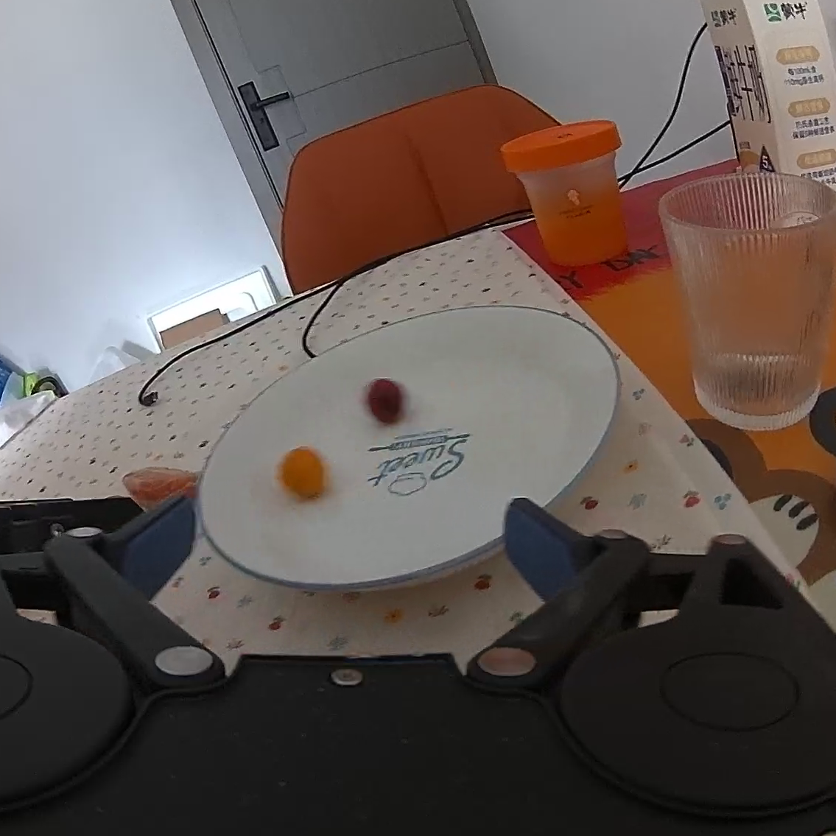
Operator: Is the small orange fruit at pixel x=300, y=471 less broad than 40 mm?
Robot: yes
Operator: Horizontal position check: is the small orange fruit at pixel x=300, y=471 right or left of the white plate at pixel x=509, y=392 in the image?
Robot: left
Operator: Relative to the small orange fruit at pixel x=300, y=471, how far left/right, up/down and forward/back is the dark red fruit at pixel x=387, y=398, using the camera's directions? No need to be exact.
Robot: right by 45 mm, up by 35 mm, forward by 33 mm
